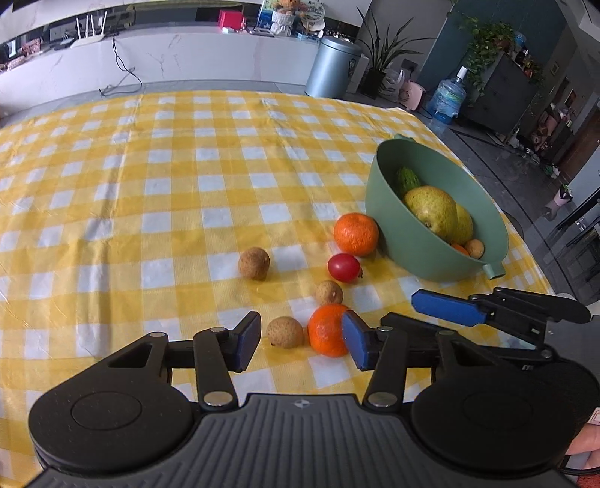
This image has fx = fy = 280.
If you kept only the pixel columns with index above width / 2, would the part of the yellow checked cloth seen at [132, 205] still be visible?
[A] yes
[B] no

[B]

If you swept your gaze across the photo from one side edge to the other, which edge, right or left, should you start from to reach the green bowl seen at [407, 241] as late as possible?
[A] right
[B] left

[B]

